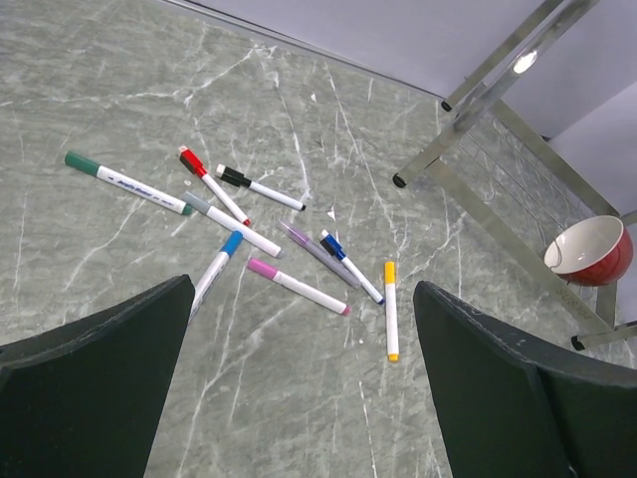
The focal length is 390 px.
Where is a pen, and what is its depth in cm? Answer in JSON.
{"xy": [330, 244], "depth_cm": 45.6}
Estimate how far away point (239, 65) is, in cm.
53.3
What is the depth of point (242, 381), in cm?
35.7
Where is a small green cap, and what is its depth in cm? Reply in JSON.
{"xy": [74, 159], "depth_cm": 36.6}
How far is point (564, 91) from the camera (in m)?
0.795
